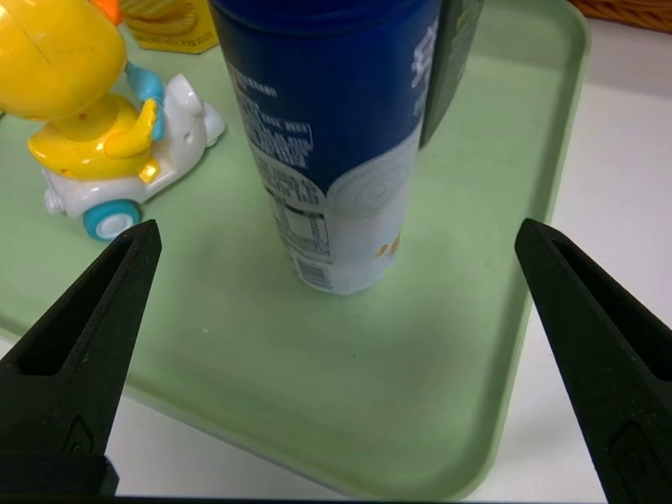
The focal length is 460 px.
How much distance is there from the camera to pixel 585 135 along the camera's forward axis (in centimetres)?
24.1

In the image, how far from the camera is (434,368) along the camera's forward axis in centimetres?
19.6

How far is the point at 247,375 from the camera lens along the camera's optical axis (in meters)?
0.196

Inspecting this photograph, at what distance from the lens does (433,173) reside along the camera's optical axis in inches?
9.16

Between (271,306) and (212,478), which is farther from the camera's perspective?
(271,306)

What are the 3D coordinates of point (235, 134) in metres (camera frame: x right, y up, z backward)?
(-0.055, 0.063, -0.246)

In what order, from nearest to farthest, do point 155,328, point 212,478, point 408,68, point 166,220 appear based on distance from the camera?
1. point 408,68
2. point 212,478
3. point 155,328
4. point 166,220

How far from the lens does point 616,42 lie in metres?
0.264

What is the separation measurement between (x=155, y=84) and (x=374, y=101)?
5.34 inches

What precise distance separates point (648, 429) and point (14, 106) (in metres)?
0.186

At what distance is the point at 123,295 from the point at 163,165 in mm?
135

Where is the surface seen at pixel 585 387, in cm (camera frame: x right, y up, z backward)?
(4.6, -2.5, -9.0)

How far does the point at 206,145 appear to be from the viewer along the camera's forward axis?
0.760ft

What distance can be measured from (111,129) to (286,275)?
98 millimetres

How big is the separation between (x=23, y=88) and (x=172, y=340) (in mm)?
115

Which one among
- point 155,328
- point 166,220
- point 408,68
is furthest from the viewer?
point 166,220

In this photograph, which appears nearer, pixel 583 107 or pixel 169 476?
pixel 169 476

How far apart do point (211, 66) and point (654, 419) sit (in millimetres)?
263

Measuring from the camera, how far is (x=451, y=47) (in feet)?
0.603

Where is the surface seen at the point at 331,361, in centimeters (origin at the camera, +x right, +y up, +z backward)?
(-0.3, -4.7, -19.8)

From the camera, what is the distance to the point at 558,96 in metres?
0.247

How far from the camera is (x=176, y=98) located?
203mm

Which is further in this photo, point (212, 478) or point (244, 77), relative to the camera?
point (212, 478)
